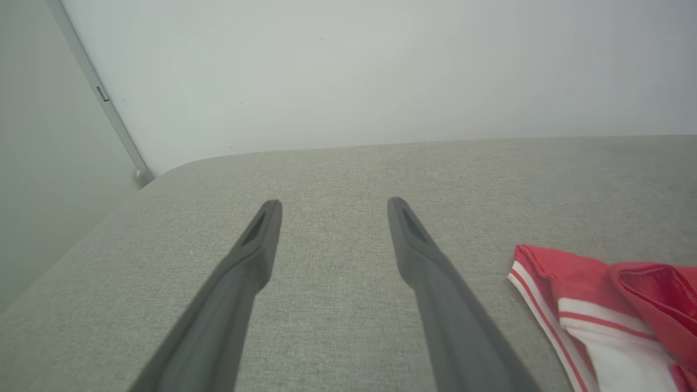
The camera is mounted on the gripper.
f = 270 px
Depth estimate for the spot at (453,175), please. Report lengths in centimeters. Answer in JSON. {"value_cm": 34.1}
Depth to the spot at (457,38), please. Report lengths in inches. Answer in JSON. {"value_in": 20.7}
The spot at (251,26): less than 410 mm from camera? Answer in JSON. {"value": false}
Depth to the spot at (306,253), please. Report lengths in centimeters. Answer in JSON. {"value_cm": 25.1}
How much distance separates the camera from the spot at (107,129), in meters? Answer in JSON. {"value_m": 0.660}
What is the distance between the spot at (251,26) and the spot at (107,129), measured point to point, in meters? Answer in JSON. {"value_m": 0.471}
